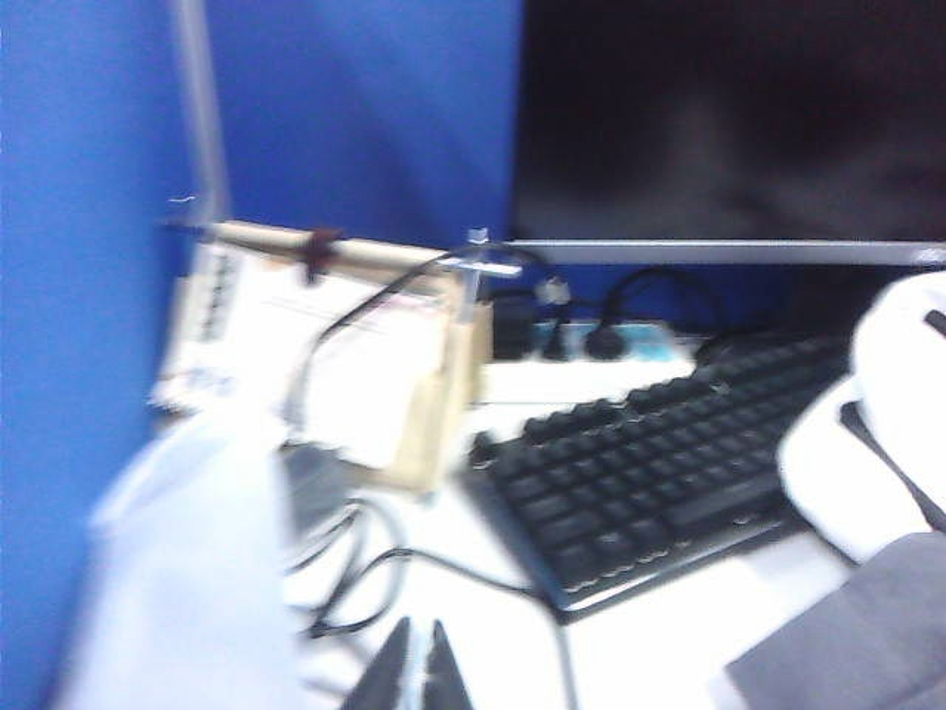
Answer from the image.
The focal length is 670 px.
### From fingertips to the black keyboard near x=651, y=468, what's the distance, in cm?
The gap is 34.9 cm.

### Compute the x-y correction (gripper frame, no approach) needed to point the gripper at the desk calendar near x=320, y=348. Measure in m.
To line the gripper up with the desk calendar near x=320, y=348 in its own frame, it should move 0.103 m left and 0.129 m down.

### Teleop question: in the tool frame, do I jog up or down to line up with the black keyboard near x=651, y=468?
In gripper coordinates, the vertical direction toward the black keyboard near x=651, y=468 is down.

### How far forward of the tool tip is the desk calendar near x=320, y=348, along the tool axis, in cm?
32.3 cm along the approach axis.

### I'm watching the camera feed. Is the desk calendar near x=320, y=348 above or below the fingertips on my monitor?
In the shot, the desk calendar near x=320, y=348 is above the fingertips.

